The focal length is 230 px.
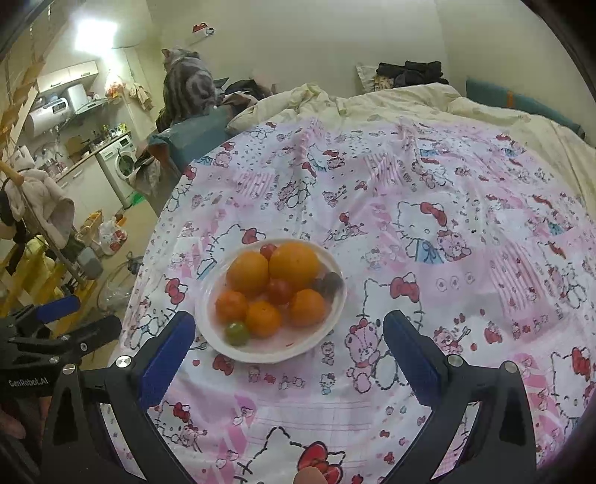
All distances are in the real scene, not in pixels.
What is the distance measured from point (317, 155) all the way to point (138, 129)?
285.5 centimetres

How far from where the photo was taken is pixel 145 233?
1.583 m

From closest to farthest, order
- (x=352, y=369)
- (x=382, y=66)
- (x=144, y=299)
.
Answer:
(x=352, y=369) < (x=144, y=299) < (x=382, y=66)

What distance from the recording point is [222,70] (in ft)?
3.986

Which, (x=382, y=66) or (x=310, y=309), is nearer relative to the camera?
(x=310, y=309)

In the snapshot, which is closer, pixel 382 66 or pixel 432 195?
pixel 432 195

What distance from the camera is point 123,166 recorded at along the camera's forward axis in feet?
6.815

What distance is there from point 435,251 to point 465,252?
0.156 feet

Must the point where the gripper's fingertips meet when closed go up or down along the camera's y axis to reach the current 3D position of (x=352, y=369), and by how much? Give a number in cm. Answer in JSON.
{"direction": "down", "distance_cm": 8.9}

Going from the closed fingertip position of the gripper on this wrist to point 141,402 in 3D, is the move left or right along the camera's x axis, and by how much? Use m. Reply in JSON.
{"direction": "left", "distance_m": 0.052}

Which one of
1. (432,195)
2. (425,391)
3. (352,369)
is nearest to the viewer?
(425,391)

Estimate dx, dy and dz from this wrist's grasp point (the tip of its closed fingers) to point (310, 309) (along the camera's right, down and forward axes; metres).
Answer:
(0.023, 0.031, 0.119)

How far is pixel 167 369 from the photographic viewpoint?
0.078 meters

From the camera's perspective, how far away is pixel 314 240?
0.357 meters

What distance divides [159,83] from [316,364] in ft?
11.197

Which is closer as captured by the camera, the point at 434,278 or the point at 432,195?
the point at 434,278

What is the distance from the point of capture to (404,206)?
1.133ft

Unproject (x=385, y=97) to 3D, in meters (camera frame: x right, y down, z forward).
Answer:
(0.527, -0.819, 0.975)

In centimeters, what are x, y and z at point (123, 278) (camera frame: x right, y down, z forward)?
(-108.4, 20.0, 121.9)

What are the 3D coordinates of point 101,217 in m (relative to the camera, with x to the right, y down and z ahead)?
(-1.718, -0.276, 1.573)

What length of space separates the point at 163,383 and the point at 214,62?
6.122 ft

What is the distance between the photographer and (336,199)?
1.398 feet

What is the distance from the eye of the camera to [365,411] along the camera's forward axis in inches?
6.58

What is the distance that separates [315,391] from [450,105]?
131.3 cm

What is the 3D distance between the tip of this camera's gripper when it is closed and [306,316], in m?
0.126

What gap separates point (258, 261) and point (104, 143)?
2882mm

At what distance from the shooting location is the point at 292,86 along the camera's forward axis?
126.1 cm
